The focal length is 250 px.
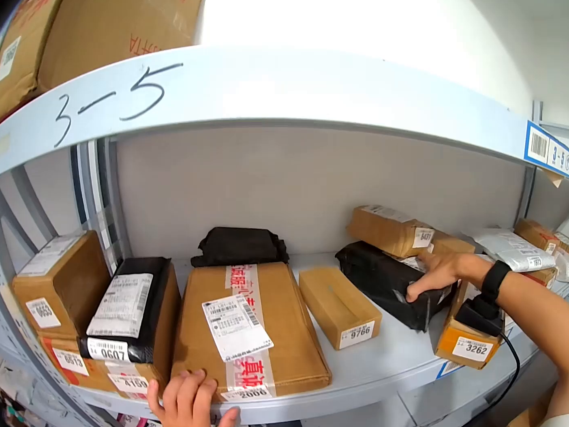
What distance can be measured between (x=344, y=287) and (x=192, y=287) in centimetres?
27.3

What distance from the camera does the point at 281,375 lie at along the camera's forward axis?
25.4 centimetres

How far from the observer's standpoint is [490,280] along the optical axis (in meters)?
0.216

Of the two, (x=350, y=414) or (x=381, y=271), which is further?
(x=350, y=414)

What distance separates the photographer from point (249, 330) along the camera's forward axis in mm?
332

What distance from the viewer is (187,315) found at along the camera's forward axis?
358mm

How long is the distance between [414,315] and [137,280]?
43.9 centimetres

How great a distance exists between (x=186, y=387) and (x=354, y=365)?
228mm

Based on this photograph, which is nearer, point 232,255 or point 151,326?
point 151,326

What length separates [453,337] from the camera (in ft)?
0.850

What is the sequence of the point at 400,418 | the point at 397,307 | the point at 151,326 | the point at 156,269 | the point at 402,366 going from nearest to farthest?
the point at 151,326
the point at 402,366
the point at 156,269
the point at 397,307
the point at 400,418

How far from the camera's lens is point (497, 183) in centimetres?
63.7

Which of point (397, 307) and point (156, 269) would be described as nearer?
point (156, 269)

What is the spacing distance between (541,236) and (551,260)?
0.440 ft

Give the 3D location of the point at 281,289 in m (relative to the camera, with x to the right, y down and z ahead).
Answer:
(-0.007, 0.131, 0.419)

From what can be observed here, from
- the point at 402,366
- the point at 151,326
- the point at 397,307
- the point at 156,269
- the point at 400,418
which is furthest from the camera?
the point at 400,418

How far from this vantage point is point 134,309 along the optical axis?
0.251 meters

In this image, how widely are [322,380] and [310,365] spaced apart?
2.5 cm

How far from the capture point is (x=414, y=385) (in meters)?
0.278

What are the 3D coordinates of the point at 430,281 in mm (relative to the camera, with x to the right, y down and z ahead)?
(217, 102, 317)

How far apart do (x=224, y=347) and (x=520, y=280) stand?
39.1 cm

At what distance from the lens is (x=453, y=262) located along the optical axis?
28.5 centimetres

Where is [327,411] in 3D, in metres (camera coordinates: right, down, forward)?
(0.050, 0.287, 0.276)
